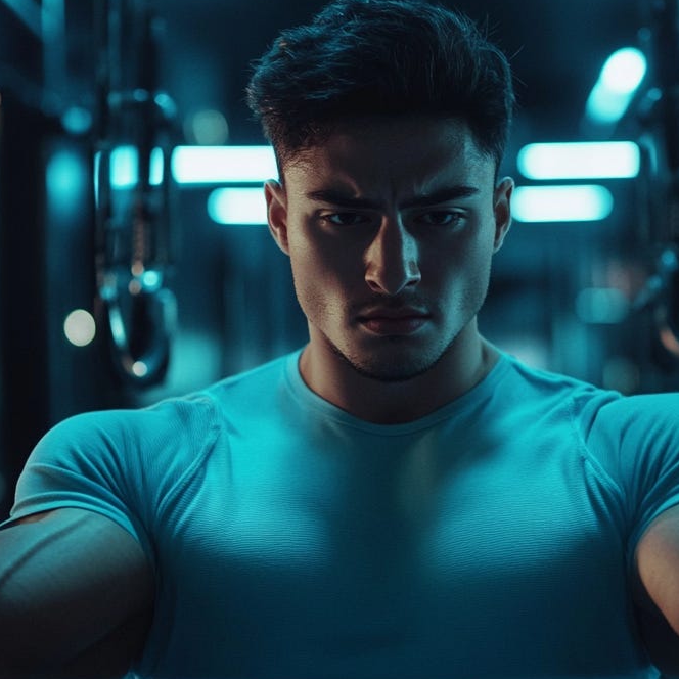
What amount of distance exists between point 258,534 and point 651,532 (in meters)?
0.47

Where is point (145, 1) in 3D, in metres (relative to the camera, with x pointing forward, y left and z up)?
(2.19, 0.38, 0.67)

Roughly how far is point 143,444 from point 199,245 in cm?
569

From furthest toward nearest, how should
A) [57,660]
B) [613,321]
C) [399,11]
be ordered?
[613,321] → [399,11] → [57,660]

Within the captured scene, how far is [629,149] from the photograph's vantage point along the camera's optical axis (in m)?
5.38

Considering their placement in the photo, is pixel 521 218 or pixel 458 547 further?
pixel 521 218

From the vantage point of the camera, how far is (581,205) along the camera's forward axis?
6.42 metres

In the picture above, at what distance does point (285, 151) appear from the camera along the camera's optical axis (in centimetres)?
144

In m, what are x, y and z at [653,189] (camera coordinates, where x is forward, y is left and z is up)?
(2.15, -0.64, 0.30)

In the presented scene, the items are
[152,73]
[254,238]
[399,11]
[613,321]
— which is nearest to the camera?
[399,11]

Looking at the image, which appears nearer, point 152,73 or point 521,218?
point 152,73

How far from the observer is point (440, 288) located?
4.43 feet

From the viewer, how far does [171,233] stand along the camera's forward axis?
218cm

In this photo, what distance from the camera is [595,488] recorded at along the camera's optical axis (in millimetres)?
1308

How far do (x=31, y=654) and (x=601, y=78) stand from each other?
14.3 ft

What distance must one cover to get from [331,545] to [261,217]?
5.02 m

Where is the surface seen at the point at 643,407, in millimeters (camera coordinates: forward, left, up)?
(1346, -388, -87)

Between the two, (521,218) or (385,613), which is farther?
(521,218)

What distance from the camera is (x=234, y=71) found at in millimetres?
4810

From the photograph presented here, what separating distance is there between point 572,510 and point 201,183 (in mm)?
4251

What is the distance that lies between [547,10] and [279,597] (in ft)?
11.1

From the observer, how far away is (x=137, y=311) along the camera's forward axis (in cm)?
206

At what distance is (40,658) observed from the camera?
1.14 m
